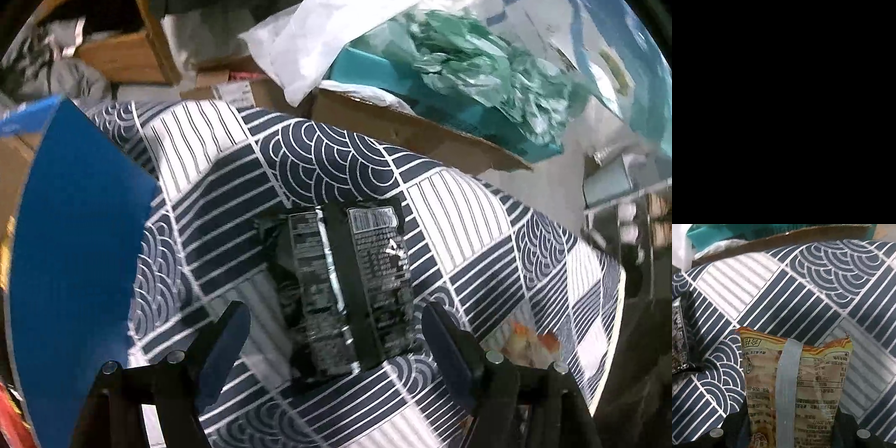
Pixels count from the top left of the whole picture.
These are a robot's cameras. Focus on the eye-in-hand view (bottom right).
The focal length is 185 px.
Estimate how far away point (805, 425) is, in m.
0.089
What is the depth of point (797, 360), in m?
0.088
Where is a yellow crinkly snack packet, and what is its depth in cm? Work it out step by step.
Position in the image: (794, 392)
Opposite edges: (746, 390), (839, 399)
Apparent size = sqrt((839 - 746)^2 + (399 - 390)^2) = 93 px
Actual size: about 4.7 cm
Distance = focal length * actual size / apparent size = 185 * 4.7 / 93 = 9.3 cm
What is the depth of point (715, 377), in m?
0.169
